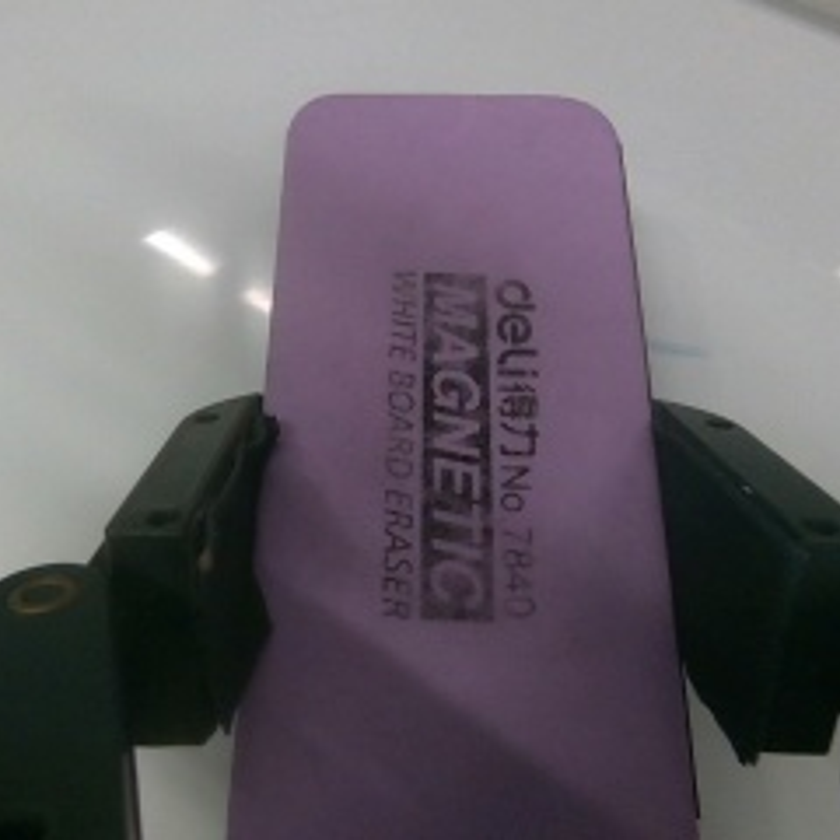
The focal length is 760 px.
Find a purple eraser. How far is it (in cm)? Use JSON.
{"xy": [463, 712], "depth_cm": 7.8}
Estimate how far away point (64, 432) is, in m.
0.127
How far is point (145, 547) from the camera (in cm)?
6.6
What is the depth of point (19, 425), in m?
0.127
